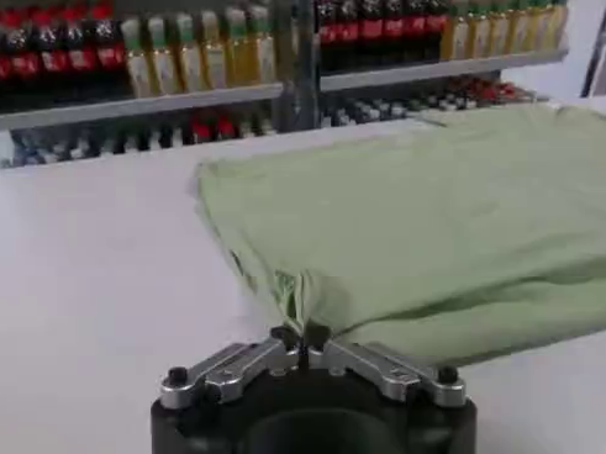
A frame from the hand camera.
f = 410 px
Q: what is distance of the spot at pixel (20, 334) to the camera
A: 244 mm
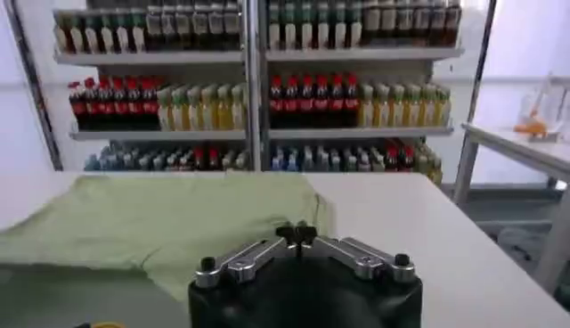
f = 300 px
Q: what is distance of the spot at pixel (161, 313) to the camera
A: 341 mm
